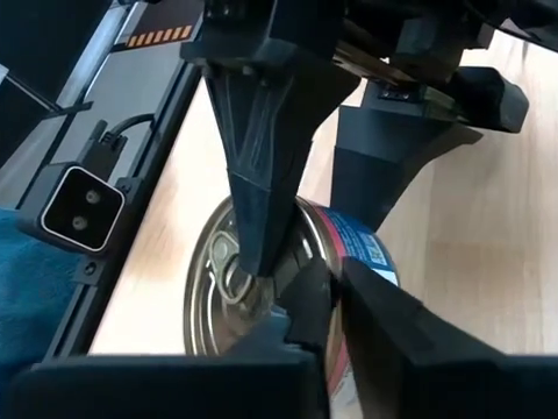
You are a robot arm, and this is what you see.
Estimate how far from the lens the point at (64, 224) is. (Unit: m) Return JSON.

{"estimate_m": 0.222}

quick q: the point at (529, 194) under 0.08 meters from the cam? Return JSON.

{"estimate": false}

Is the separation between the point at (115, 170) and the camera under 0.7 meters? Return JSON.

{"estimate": true}

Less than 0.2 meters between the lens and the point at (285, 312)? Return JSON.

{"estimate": true}

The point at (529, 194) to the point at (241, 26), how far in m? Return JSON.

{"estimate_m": 0.147}

